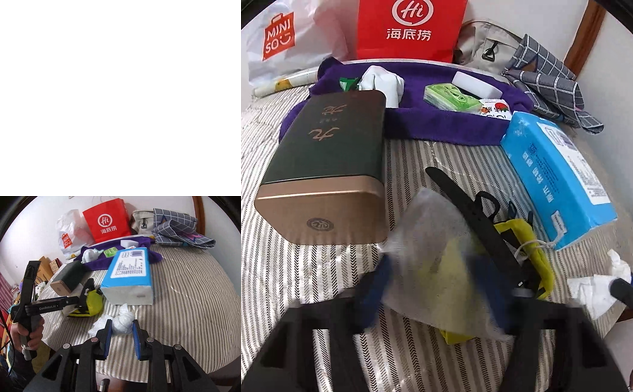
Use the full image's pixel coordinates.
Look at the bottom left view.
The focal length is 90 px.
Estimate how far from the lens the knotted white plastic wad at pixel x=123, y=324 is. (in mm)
112 millimetres

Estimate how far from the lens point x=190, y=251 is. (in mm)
272 millimetres

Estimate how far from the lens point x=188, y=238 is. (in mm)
248 millimetres

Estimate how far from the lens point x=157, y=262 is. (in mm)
261 millimetres

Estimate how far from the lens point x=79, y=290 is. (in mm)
268 millimetres

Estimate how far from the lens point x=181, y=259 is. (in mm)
248 millimetres

